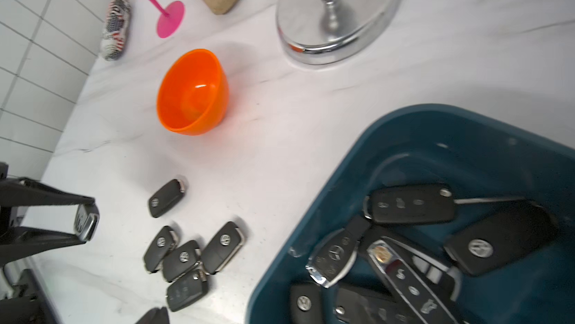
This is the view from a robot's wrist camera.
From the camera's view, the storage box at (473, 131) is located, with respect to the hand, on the right.
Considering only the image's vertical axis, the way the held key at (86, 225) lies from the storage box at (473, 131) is down.
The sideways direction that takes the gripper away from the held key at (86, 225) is right.
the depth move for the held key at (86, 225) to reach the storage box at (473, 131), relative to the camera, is closer
